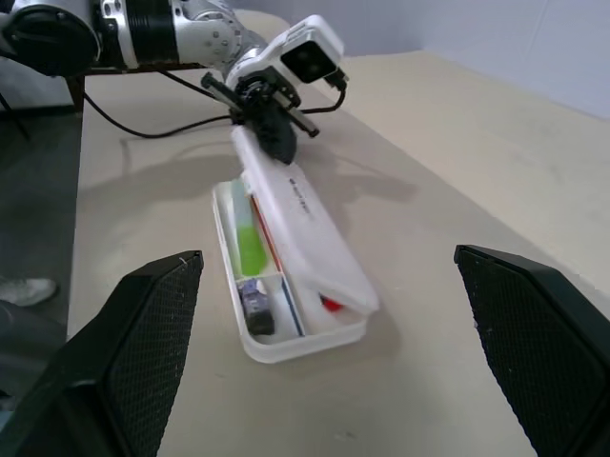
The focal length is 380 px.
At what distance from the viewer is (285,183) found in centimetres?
31.1

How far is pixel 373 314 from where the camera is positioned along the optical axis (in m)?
0.273

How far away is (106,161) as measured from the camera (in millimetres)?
438

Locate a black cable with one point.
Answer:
(157, 135)

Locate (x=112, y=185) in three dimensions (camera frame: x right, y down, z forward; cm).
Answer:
(-20.0, -4.4, 39.8)

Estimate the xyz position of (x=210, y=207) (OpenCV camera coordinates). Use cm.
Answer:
(-9.0, -1.9, 37.4)

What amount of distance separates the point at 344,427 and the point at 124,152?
399 millimetres

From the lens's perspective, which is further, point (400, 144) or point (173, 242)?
point (400, 144)

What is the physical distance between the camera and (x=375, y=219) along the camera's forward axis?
365 mm

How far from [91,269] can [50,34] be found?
18.7 cm

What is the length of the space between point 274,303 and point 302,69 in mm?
206

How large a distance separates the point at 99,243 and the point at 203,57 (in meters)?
0.195

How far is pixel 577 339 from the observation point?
0.060m

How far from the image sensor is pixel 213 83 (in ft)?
1.044

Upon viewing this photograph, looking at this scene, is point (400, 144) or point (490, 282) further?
point (400, 144)

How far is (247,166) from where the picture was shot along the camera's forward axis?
0.309m

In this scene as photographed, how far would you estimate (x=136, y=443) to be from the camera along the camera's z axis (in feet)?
0.203

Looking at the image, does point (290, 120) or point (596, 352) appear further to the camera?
point (290, 120)
